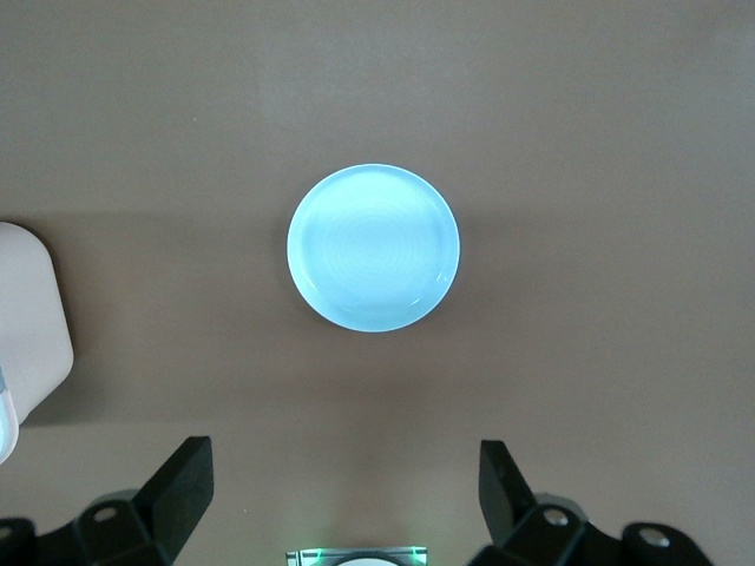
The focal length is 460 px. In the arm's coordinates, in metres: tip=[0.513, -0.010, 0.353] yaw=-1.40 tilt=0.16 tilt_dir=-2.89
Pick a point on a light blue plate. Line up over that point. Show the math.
Light blue plate: at (374, 249)
Where the gripper would land: (362, 252)
Offset right in the image ≈ 0.013 m
Offset up in the image ≈ 0.004 m
Image right, in the arm's axes = (cos(yaw), sin(yaw)) = (cos(-1.40), sin(-1.40)) = (0.170, -0.985)
Image up, in the arm's axes = (-sin(yaw), cos(yaw)) = (0.985, 0.170)
Move = offset right * image right + offset up * image up = 0.013 * (0.170, -0.985) + 0.004 * (0.985, 0.170) = (0.006, -0.012) m
Target = tip + move = (0.513, -0.010) + (0.006, -0.012) = (0.519, -0.022) m
Distance to move = sqrt(0.006^2 + (-0.012)^2) = 0.013 m
Already lined up (within 0.02 m)? 0.013 < 0.02, so yes
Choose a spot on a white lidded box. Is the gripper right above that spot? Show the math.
White lidded box: at (30, 311)
Where the gripper would land: (362, 252)
Offset right in the image ≈ -0.325 m
Offset up in the image ≈ -0.040 m
Image right, in the arm's axes = (cos(yaw), sin(yaw)) = (cos(-1.40), sin(-1.40)) = (0.170, -0.985)
Image up, in the arm's axes = (-sin(yaw), cos(yaw)) = (0.985, 0.170)
Move = offset right * image right + offset up * image up = -0.325 * (0.170, -0.985) + (-0.040) * (0.985, 0.170) = (-0.095, 0.313) m
Target = tip + move = (0.513, -0.010) + (-0.095, 0.313) = (0.418, 0.303) m
Distance to move = sqrt((-0.095)^2 + 0.313^2) = 0.327 m
Lined up (within 0.02 m)? 0.327 >= 0.02, so no
